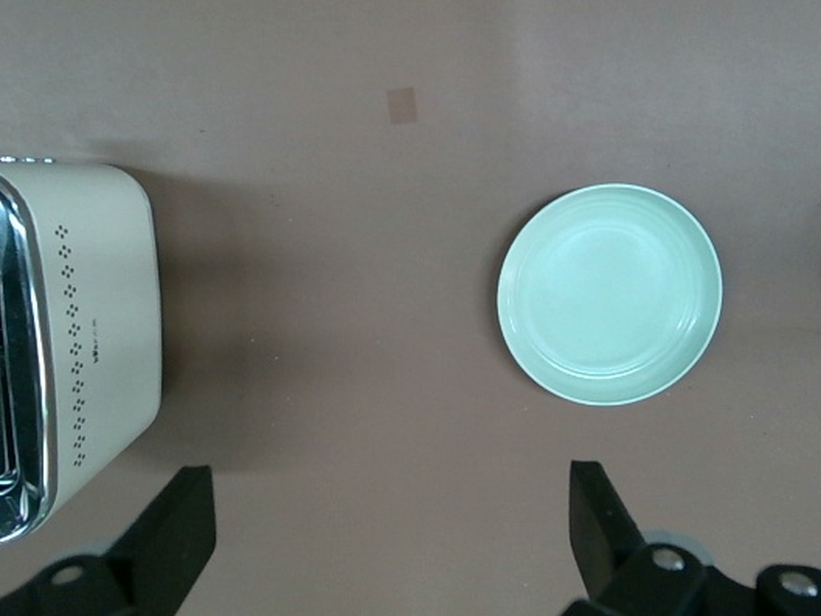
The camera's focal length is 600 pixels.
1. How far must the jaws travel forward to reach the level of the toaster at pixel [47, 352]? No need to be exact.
The toaster at pixel [47, 352] lies ahead of the gripper tips, along the gripper axis, by 8 inches.
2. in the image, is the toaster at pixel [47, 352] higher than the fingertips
Yes.
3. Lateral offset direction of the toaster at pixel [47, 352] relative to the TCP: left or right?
Measured against the claw, the toaster at pixel [47, 352] lies left.
